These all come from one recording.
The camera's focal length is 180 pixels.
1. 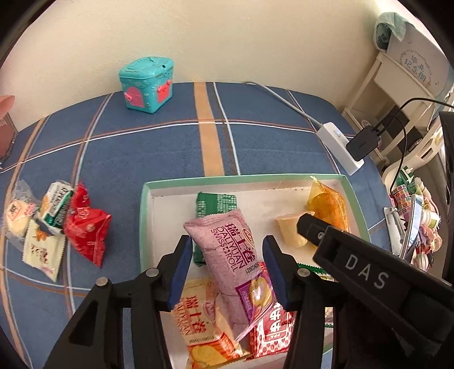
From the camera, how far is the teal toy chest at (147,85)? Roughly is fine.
Approx. 207 mm.

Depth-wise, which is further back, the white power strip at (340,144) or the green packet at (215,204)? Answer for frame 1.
The white power strip.

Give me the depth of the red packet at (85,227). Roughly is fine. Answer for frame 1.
Approx. 126 mm.

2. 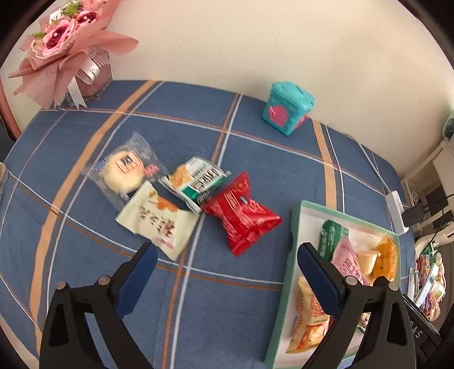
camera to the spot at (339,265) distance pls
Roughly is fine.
Approx. 157 mm.

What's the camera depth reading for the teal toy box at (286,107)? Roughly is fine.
Approx. 271 mm.

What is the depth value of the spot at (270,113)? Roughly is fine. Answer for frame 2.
Approx. 304 mm.

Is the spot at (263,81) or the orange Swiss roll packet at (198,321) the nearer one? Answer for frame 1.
The orange Swiss roll packet at (198,321).

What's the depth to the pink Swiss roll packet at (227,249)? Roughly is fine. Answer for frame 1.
Approx. 107 mm.

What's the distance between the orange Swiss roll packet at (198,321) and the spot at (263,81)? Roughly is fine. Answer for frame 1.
Approx. 467 mm.

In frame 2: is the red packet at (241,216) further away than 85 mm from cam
Yes.

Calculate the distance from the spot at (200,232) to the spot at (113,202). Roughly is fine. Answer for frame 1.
Approx. 141 mm.

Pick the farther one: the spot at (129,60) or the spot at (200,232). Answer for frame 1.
The spot at (129,60).

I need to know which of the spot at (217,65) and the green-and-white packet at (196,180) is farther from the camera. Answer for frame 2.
The spot at (217,65).

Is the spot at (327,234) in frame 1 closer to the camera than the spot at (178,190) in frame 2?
Yes.

